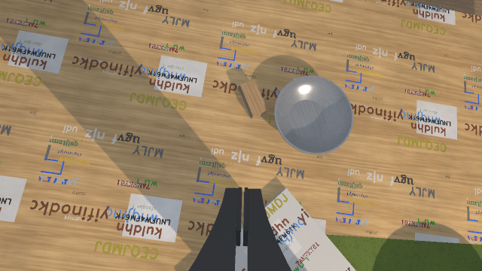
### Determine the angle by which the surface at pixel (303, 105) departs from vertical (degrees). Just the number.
90

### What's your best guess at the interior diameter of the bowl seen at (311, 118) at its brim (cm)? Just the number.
8.5

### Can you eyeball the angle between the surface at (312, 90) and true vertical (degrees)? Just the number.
54

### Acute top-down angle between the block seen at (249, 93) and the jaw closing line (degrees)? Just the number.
66

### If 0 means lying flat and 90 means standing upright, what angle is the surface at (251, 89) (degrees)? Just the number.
0

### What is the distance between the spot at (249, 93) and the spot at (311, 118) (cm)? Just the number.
7.9

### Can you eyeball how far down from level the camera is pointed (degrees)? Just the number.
79

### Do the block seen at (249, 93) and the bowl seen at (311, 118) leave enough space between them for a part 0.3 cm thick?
Yes.

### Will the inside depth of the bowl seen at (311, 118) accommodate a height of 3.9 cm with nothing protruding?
No.

